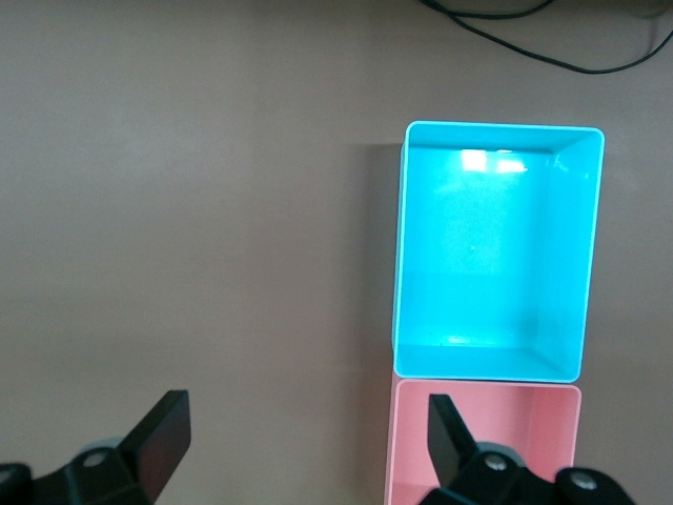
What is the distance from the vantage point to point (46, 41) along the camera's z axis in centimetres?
57.3

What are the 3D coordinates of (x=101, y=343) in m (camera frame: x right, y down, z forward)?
(-0.364, 0.137, 0.618)

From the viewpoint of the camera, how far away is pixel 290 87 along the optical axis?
22.77 inches

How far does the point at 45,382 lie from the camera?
624 millimetres

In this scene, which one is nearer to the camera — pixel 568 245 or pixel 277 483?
pixel 568 245

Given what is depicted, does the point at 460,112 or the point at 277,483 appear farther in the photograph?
the point at 277,483

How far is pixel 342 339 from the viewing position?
61.5 cm

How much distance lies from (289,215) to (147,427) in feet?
1.600

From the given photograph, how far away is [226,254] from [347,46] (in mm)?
344

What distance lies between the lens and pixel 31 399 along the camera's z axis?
2.057ft

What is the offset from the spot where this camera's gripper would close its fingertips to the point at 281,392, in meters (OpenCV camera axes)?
(-0.078, 0.153, 0.460)

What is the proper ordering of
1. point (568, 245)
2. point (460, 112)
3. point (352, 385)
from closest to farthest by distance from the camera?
point (568, 245), point (460, 112), point (352, 385)

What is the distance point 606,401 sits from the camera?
62.2 cm

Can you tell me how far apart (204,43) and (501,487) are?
63.7 centimetres

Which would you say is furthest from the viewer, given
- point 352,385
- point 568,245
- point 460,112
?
point 352,385

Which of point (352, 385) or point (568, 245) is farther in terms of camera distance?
point (352, 385)

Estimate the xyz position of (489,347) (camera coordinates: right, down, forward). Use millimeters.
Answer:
(228, 142, 616)

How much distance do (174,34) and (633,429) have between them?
0.907 m

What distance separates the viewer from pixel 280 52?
0.573 metres

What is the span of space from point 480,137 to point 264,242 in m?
0.331

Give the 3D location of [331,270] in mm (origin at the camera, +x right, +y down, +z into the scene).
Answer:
(-11, 25, 604)

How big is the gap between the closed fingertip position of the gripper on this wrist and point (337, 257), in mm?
442

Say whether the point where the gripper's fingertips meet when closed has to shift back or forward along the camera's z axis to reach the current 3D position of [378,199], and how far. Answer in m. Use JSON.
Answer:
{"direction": "forward", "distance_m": 0.430}

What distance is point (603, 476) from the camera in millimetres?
97

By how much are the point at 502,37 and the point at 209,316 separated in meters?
0.585

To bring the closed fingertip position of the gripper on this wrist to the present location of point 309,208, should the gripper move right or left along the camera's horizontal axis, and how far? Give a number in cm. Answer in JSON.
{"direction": "left", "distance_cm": 3.2}

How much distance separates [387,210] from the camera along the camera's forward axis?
59.5 cm
